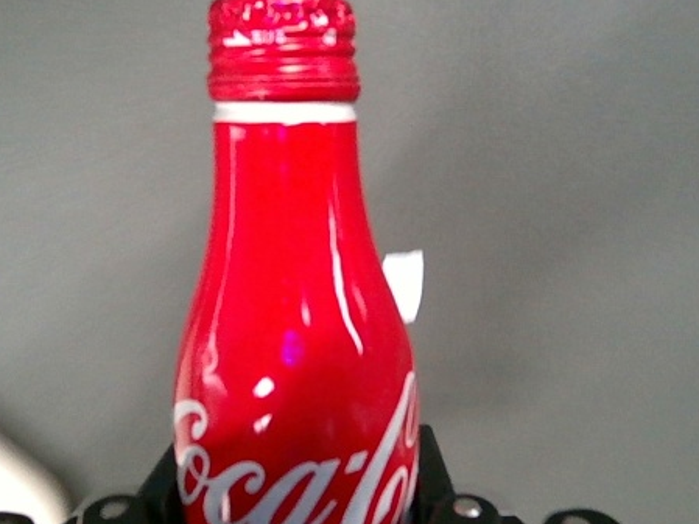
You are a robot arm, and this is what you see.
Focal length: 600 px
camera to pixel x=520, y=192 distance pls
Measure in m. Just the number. 0.267
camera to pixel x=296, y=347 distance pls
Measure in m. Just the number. 0.105
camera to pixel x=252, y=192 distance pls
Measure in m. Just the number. 0.106
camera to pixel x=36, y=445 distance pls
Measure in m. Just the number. 0.267
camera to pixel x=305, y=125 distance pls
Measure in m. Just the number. 0.105
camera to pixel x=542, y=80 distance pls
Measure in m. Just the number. 0.257
